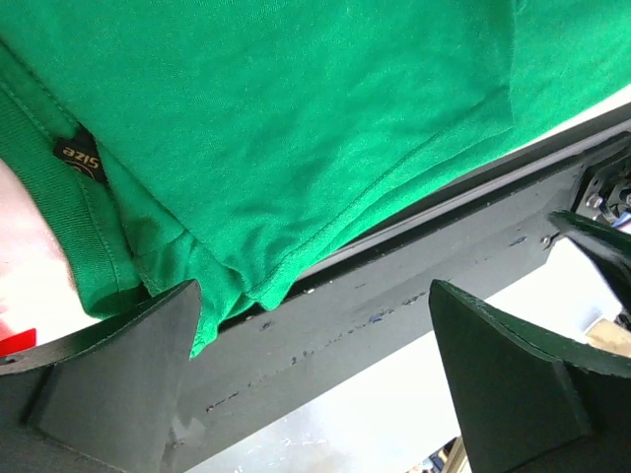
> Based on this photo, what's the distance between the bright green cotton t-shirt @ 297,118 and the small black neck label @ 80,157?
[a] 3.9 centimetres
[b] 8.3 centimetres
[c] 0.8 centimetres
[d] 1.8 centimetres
[b]
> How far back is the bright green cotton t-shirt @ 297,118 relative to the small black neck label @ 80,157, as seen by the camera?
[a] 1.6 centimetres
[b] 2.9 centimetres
[b]
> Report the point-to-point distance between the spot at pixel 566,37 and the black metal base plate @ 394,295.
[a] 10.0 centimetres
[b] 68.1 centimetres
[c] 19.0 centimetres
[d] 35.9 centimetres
[c]
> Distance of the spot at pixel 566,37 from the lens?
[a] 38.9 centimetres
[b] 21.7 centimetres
[b]
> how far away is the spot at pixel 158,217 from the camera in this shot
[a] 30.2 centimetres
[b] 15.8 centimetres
[b]
